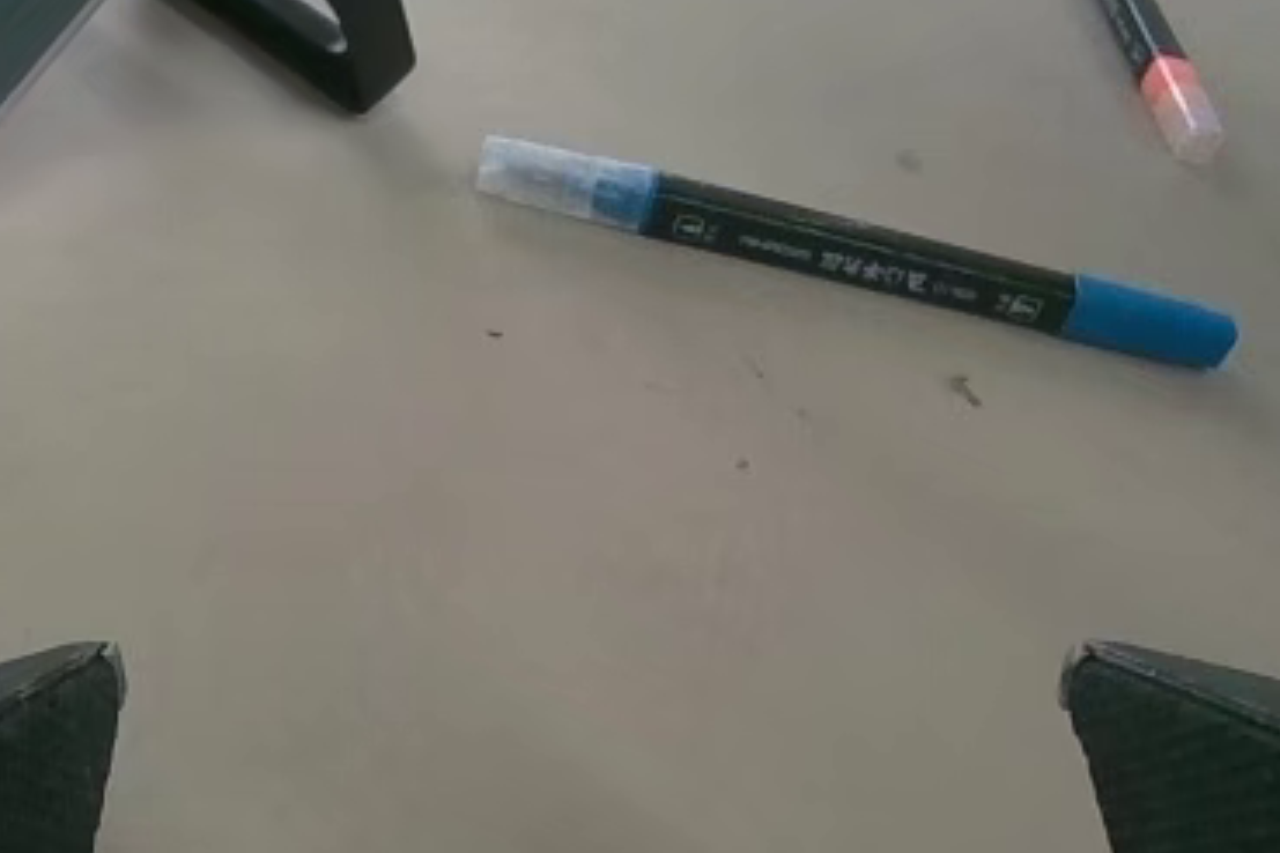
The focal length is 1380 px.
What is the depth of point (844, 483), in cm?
21.7
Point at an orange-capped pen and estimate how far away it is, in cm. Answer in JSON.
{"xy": [1170, 88], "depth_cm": 31.9}
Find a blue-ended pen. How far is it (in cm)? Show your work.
Location: (653, 202)
Edges: (484, 161), (1232, 345)
Size in the image = sqrt((1232 - 484)**2 + (345 - 161)**2) = 770 px
True size ~ 14.3 cm
Distance from the camera = focal length * true size / size in the image = 1380 * 14.3 / 770 = 25.6 cm
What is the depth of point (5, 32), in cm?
19.8
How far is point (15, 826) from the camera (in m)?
0.079
